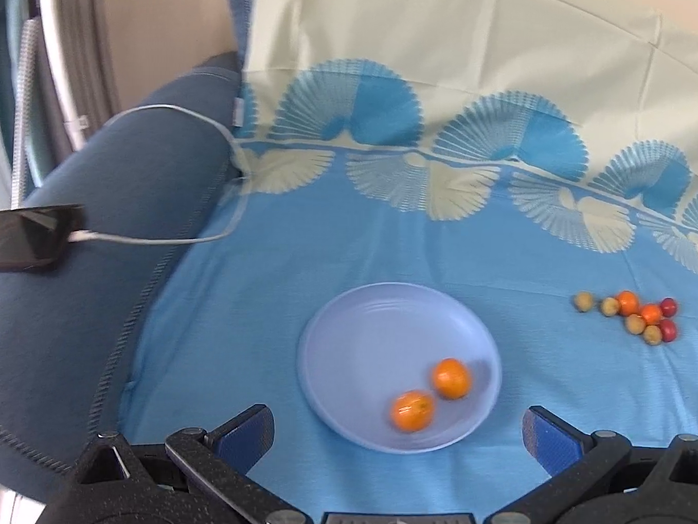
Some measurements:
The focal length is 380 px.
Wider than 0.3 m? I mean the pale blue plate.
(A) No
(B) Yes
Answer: (A)
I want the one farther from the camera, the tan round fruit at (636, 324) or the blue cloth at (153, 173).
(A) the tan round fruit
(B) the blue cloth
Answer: (A)
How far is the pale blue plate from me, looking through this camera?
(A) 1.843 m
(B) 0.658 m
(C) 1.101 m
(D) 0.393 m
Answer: (D)
